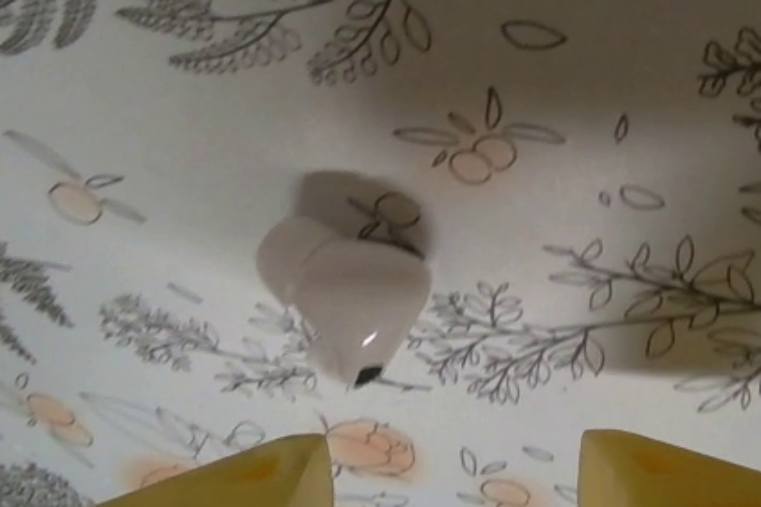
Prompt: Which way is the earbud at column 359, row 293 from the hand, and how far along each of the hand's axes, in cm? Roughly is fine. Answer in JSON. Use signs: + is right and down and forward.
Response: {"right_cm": -1, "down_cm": -2, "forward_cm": 1}

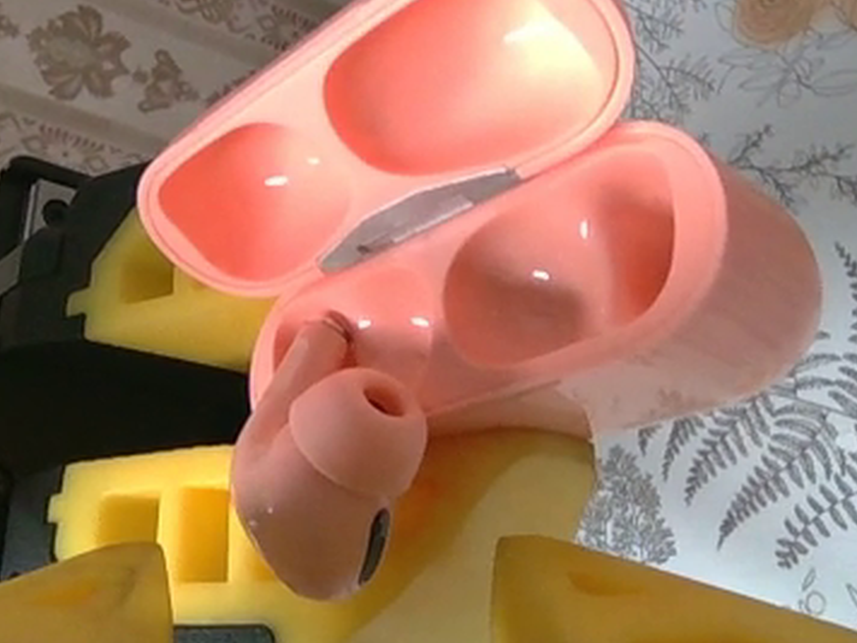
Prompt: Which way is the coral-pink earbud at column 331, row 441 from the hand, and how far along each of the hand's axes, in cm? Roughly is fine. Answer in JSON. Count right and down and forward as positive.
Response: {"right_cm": 0, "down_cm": -2, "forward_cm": 0}

